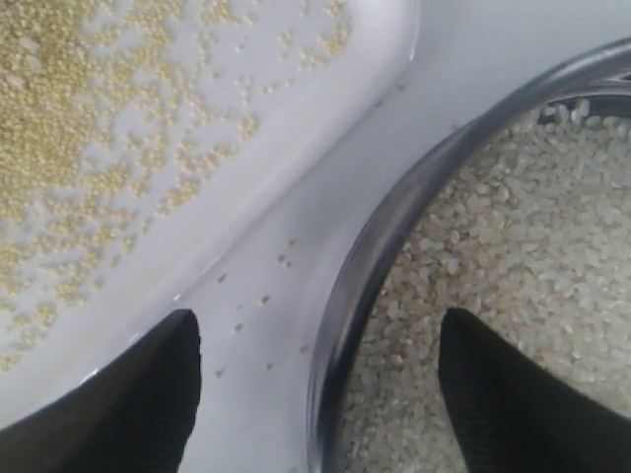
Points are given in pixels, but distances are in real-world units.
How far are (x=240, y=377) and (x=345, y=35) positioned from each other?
106 millimetres

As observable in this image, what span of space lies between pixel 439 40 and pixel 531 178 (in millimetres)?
51

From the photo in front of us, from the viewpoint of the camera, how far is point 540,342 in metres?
0.148

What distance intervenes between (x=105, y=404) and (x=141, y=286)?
2.49 inches

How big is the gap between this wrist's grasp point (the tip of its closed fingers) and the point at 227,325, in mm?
35

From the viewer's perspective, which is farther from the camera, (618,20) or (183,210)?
(618,20)

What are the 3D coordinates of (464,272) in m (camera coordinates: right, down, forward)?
(0.044, 0.017, 0.144)

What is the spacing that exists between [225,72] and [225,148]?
2.2 cm

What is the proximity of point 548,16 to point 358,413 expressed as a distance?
0.137 metres

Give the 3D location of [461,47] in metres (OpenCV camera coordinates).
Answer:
(0.046, -0.052, 0.152)

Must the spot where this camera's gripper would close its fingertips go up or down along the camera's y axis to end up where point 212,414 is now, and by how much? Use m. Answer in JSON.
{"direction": "down", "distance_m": 0.027}

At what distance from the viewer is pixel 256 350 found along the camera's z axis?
0.144 metres

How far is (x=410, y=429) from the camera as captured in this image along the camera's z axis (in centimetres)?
14.3

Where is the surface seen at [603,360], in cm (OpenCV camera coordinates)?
(9.0, 4.5, 15.3)

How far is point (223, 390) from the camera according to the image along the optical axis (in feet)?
0.469

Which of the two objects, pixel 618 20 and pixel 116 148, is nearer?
pixel 116 148

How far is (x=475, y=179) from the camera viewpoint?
14.5cm

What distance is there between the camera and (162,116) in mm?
136

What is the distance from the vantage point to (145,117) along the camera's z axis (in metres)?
0.134

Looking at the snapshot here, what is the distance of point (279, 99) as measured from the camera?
0.142 meters

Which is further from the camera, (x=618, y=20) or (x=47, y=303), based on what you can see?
(x=618, y=20)

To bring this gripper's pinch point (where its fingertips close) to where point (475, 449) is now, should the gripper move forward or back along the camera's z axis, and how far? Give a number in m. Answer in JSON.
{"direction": "back", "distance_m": 0.023}

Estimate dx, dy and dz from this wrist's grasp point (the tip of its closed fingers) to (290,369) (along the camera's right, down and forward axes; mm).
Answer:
(-9, 14, 26)

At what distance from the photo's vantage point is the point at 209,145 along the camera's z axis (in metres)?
0.138

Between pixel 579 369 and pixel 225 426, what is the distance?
10.9 cm
